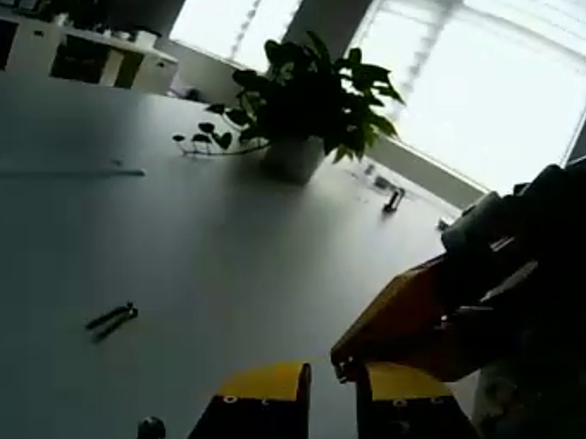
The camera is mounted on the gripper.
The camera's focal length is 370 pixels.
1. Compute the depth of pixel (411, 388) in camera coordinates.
Roughly 0.091 m
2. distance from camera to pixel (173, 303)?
Roughly 0.325 m
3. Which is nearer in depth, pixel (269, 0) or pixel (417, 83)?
Pixel (417, 83)
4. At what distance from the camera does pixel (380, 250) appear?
Roughly 0.699 m
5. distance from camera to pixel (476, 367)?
Roughly 0.125 m
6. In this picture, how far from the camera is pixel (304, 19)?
Roughly 2.719 m
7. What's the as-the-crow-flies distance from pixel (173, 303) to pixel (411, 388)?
Roughly 0.278 m
